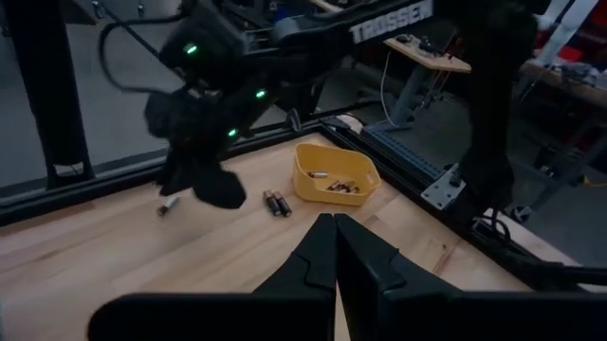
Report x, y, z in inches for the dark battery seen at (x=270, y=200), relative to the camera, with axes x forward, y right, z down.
(20.0, -2.3, 1.8)
